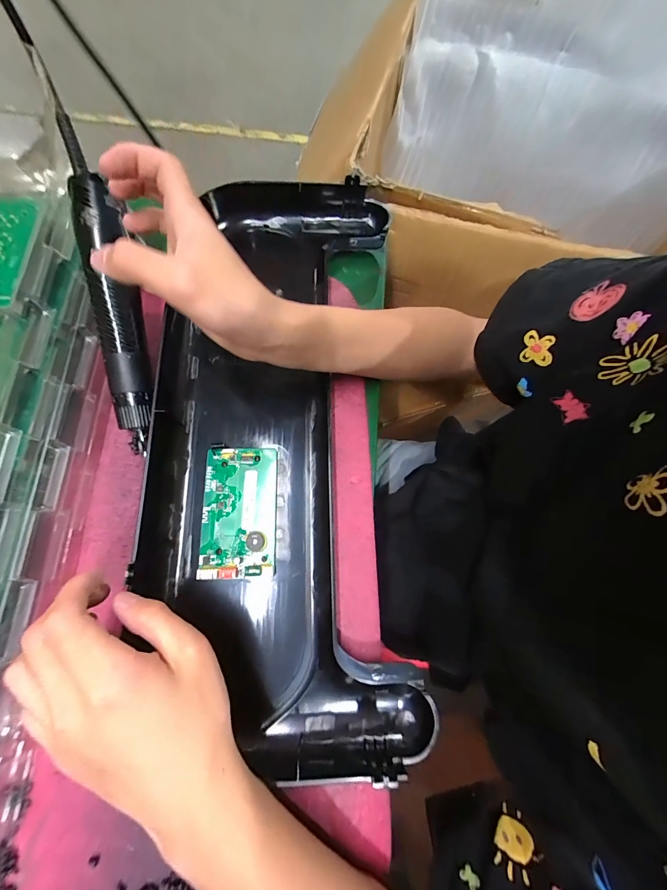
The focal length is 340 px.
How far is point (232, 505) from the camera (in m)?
0.282
